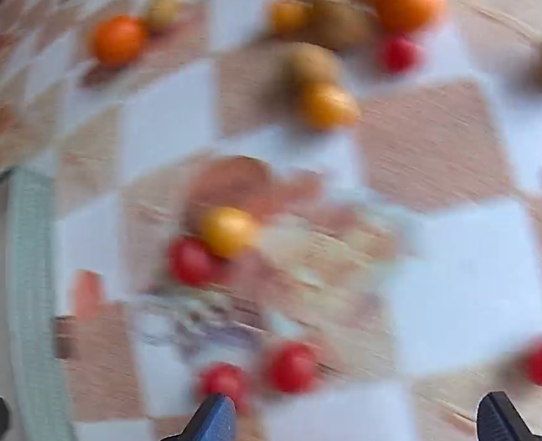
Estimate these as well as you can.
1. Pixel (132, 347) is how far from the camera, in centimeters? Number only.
19.7
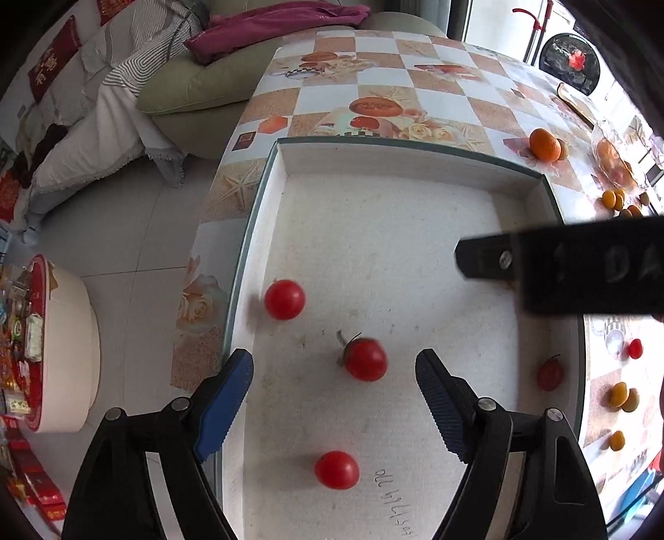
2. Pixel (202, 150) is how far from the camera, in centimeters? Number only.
75.0
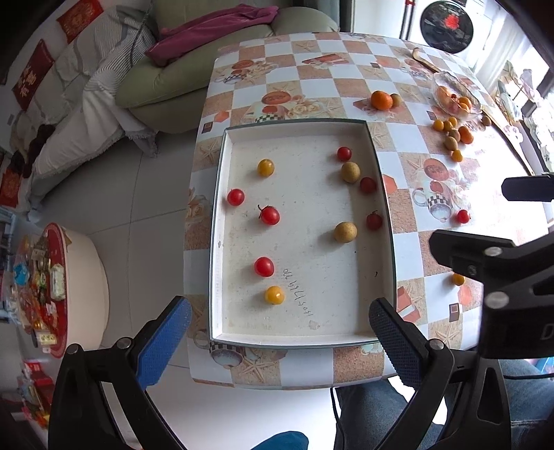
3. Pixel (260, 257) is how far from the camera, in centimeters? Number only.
26.4
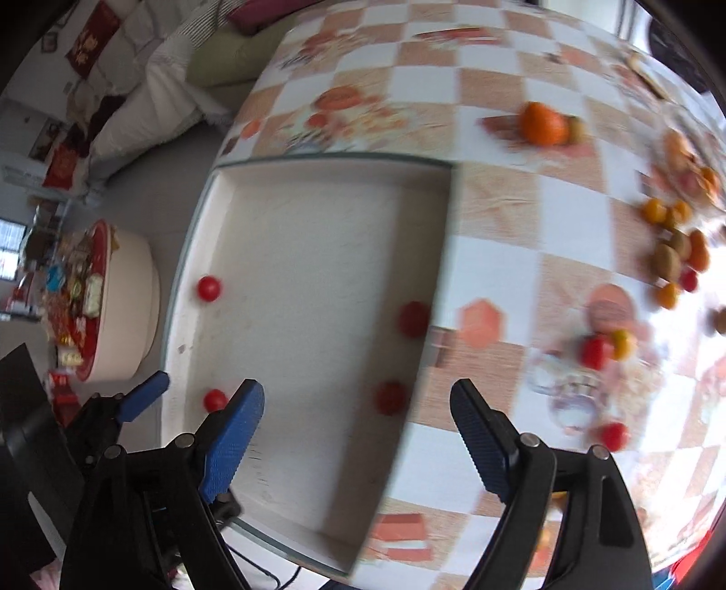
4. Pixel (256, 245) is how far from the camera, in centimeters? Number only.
21.9
